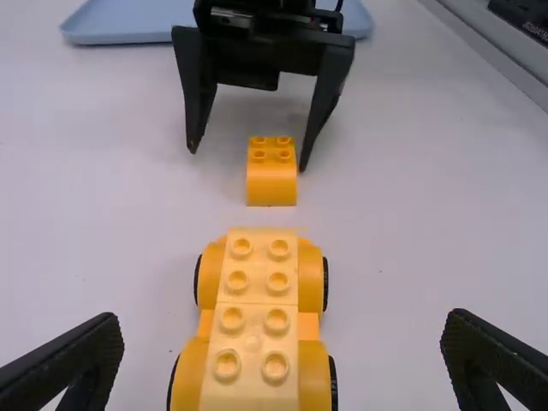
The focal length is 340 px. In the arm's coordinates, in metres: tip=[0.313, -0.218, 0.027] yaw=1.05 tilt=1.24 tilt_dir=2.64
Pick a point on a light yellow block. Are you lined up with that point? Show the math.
Light yellow block: at (259, 274)
Where the gripper would land if lowered vertically: (287, 364)
Gap right in the picture: about -0.010 m
Gap up in the picture: about 0.036 m
Picture right, in the arm's axes = (cos(yaw), sin(yaw)) = (cos(1.05), sin(1.05)) = (0.498, 0.867)
Picture up, in the arm's axes = (-sin(yaw), cos(yaw)) = (-0.867, 0.498)
Move = gap right * picture right + gap up * picture up = -0.010 * (0.498, 0.867) + 0.036 * (-0.867, 0.498) = (-0.036, 0.009) m
New position = tip + move = (0.313, -0.218) + (-0.036, 0.009) = (0.277, -0.209) m
Distance to move = sqrt((-0.036)^2 + 0.009^2) = 0.037 m
Lined up (within 0.02 m)? 0.037 >= 0.02, so no
